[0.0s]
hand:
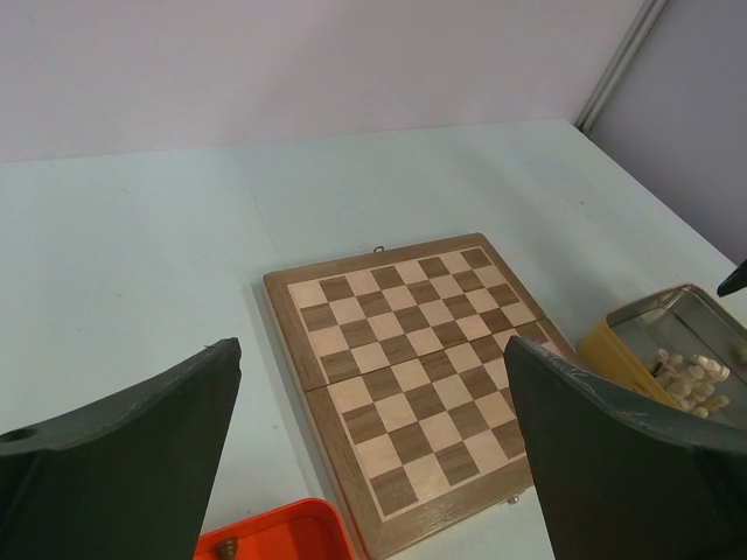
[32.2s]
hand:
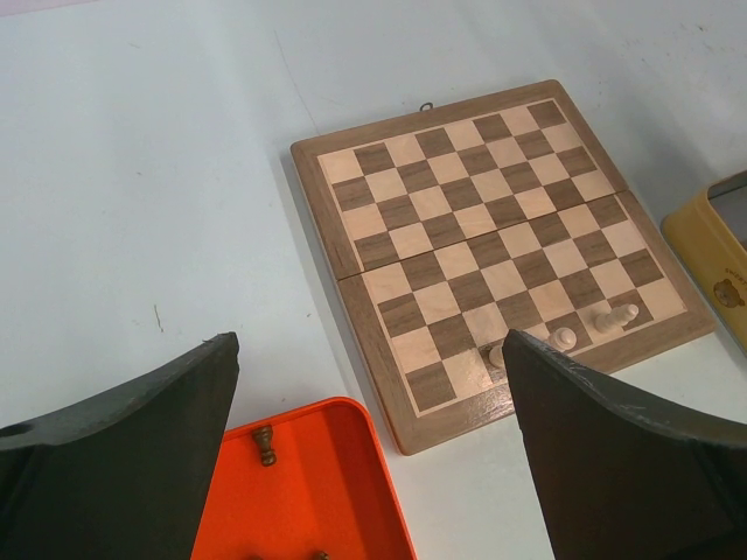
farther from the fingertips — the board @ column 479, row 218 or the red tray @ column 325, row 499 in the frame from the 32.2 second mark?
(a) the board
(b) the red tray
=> a
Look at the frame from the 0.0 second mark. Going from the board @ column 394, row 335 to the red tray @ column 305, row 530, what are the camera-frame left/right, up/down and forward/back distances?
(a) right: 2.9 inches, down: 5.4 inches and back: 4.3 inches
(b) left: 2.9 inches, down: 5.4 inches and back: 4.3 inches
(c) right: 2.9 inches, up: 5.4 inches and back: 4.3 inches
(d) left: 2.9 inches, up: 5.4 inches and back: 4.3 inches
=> b
